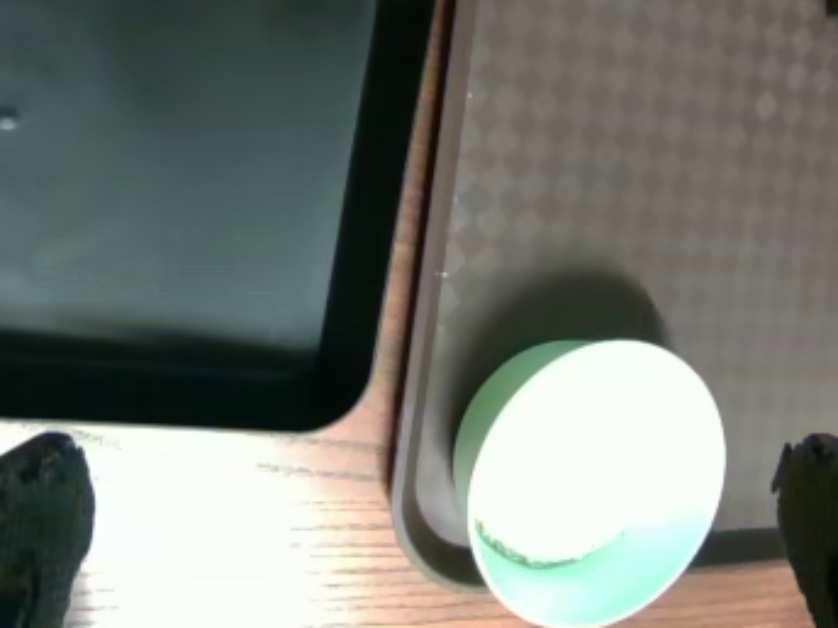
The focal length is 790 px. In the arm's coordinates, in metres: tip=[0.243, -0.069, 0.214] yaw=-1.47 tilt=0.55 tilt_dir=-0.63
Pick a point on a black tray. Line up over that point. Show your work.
Black tray: pixel (40, 49)
Where the gripper would land: (207, 255)
Offset right in the picture ≈ -0.056 m
Offset up in the picture ≈ 0.074 m
Picture right, in the arm's axes = (cos(yaw), sin(yaw)) = (cos(-1.47), sin(-1.47)) = (0.101, -0.995)
Picture up, in the arm's axes = (-sin(yaw), cos(yaw)) = (0.995, 0.101)
Move = offset right × picture right + offset up × picture up = -0.056 × (0.101, -0.995) + 0.074 × (0.995, 0.101) = (0.068, 0.063) m
New position = tip + move = (0.243, -0.069) + (0.068, 0.063) = (0.311, -0.006) m
Distance to move = √(0.068² + 0.063²) = 0.093 m
Lined up before the move (within 0.02 m)? 0.093 ≥ 0.02, so no
